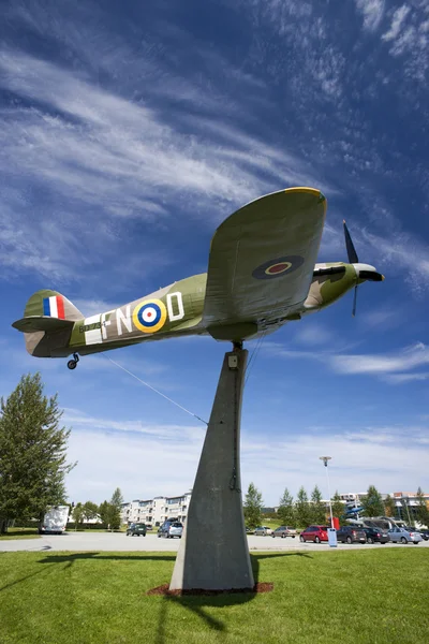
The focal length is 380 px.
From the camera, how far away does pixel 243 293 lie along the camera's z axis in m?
9.70

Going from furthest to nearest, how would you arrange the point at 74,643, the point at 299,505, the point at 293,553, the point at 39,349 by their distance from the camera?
the point at 299,505, the point at 293,553, the point at 39,349, the point at 74,643

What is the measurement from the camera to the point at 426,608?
304 inches

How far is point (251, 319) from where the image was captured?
37.5ft

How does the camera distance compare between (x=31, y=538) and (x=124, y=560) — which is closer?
(x=124, y=560)

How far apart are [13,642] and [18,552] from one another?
13075 millimetres

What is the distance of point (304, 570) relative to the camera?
1182cm

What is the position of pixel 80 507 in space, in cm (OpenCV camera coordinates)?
(-2769, 3837, 7844)

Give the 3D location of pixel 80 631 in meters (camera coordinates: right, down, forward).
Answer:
(-2.34, 5.42, 6.63)

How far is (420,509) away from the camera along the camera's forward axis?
255 ft

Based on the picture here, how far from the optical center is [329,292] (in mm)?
12398

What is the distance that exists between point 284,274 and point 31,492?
3223 centimetres

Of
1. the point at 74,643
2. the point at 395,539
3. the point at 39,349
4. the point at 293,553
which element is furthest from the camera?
the point at 395,539

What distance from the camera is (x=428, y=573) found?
1123 cm

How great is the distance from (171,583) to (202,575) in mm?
823

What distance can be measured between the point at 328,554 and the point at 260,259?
14.4 m

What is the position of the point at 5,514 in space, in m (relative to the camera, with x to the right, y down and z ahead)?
(-17.33, 15.99, 31.42)

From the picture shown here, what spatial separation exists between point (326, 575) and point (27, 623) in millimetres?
7957

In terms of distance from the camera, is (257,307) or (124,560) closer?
(257,307)

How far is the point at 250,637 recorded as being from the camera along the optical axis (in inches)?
248

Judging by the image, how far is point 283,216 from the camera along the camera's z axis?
697cm

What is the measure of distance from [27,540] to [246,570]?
23488 millimetres
